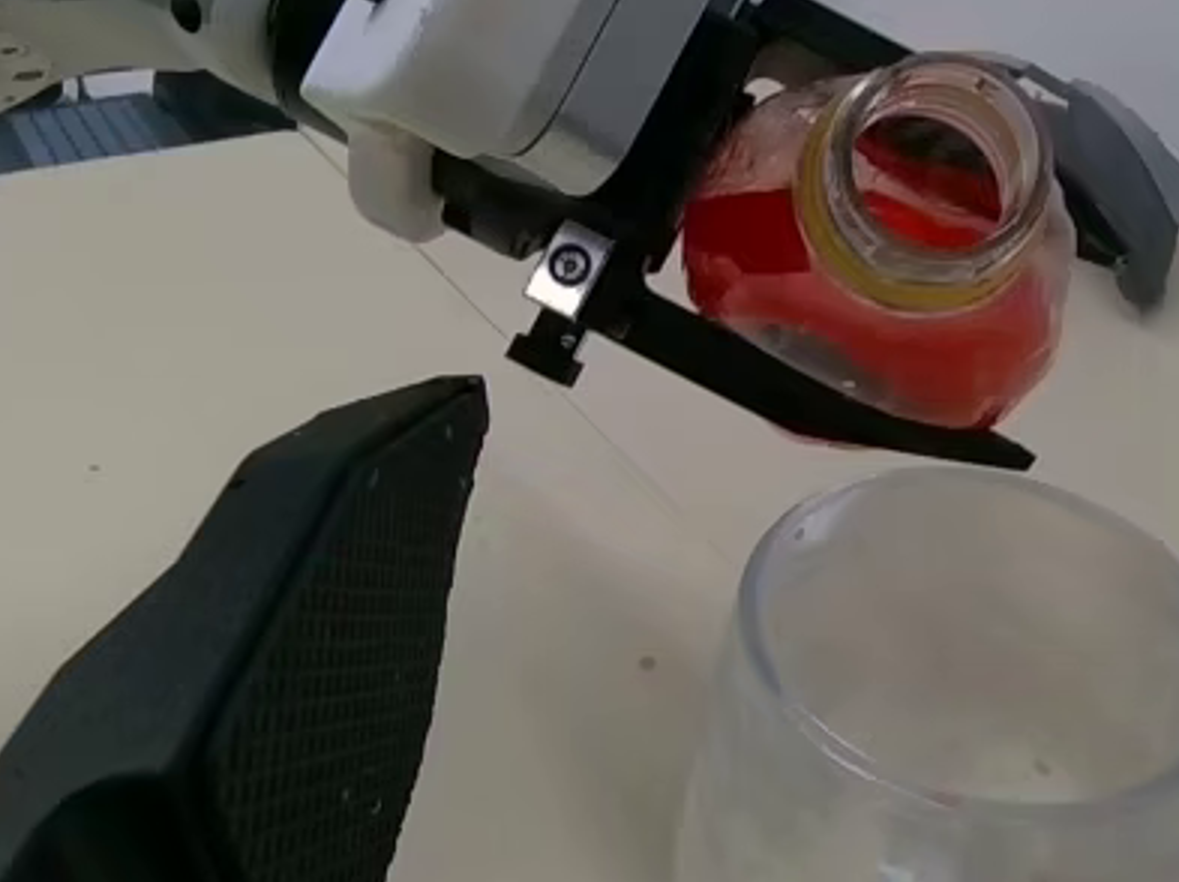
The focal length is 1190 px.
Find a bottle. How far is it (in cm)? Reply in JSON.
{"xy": [877, 232], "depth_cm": 14.6}
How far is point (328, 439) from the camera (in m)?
0.08
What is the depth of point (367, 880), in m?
0.07
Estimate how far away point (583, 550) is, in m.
0.41
